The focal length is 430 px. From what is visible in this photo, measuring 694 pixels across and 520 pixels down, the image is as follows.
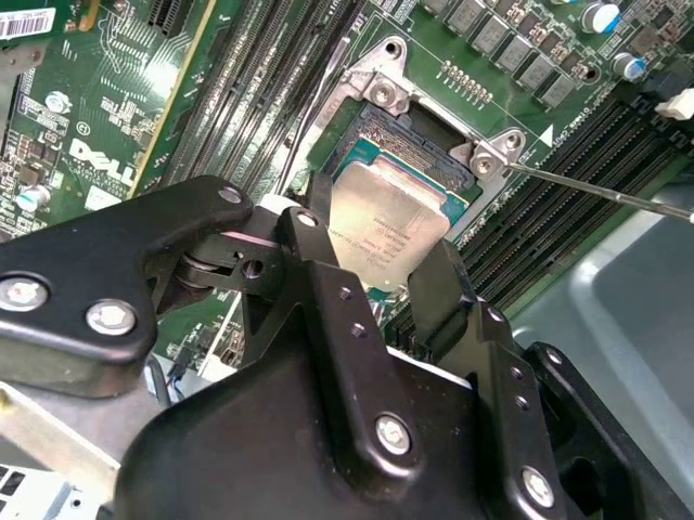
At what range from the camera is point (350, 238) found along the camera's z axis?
15.1 centimetres

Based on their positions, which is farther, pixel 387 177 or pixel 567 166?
pixel 567 166

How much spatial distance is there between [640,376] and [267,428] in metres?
0.14

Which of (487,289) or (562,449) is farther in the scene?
(487,289)

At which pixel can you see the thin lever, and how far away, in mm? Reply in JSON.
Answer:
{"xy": [598, 189], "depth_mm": 120}

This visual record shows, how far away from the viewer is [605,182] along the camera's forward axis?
16.4cm

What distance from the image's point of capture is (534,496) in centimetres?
6.4

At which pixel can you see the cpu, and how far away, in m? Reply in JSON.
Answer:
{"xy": [386, 222], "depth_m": 0.148}

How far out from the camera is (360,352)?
7.3 cm

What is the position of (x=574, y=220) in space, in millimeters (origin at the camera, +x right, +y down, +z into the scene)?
(94, -15, 175)

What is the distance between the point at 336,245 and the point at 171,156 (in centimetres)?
7.2

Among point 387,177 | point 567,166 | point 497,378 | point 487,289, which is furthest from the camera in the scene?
point 487,289

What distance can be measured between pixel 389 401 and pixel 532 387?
4.2 cm

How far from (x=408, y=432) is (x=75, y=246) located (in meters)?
0.06

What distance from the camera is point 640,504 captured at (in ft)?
0.26

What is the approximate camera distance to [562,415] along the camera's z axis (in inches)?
4.00

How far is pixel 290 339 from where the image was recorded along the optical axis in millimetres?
85

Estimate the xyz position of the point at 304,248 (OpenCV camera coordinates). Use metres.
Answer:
(-0.009, -0.002, 0.098)

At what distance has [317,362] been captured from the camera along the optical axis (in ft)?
0.24
